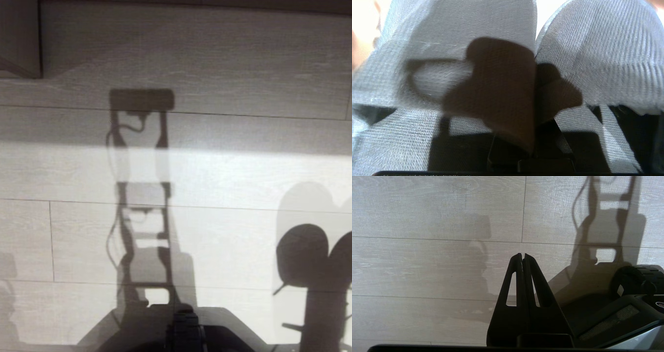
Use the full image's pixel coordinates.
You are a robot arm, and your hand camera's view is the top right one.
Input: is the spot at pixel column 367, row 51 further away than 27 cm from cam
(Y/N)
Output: Y.
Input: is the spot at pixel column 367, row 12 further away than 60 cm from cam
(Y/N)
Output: N.
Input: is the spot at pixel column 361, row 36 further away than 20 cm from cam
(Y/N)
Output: Y.
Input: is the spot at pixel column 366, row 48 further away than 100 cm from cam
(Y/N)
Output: N.
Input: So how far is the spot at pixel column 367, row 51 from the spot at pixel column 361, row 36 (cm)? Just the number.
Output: 3.9
